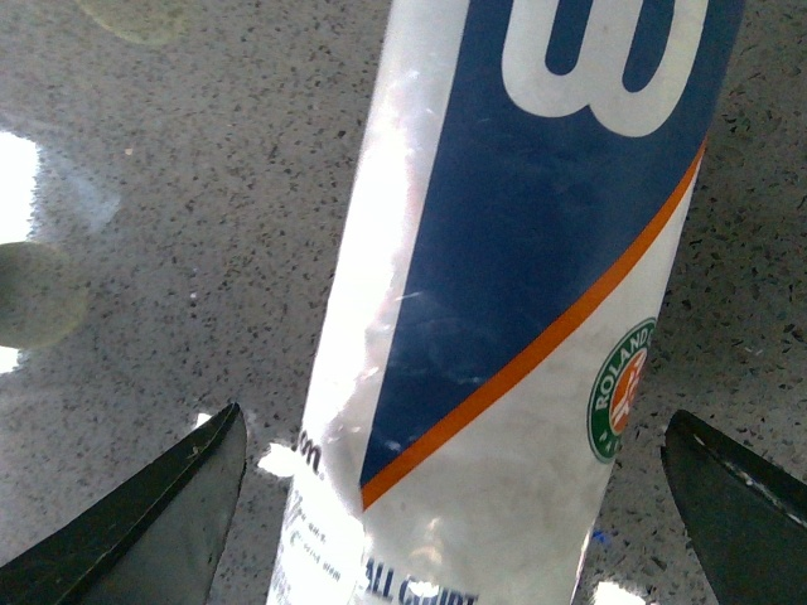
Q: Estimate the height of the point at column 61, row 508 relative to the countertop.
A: Its height is 0.0 cm.
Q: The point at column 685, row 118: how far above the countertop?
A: It's 5.5 cm up.
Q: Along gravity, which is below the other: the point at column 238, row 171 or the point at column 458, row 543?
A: It's the point at column 238, row 171.
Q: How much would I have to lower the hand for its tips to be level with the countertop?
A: The drop is 5.2 cm.
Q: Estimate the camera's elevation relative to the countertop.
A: The camera is at 14.5 cm.
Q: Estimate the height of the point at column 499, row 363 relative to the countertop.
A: Its height is 6.4 cm.
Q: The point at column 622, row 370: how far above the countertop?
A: It's 5.1 cm up.
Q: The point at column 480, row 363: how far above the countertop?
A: It's 6.5 cm up.
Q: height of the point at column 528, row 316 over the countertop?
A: Its height is 6.4 cm.
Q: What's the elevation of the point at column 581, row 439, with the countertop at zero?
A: Its height is 5.4 cm.
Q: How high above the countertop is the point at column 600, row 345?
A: It's 5.6 cm up.
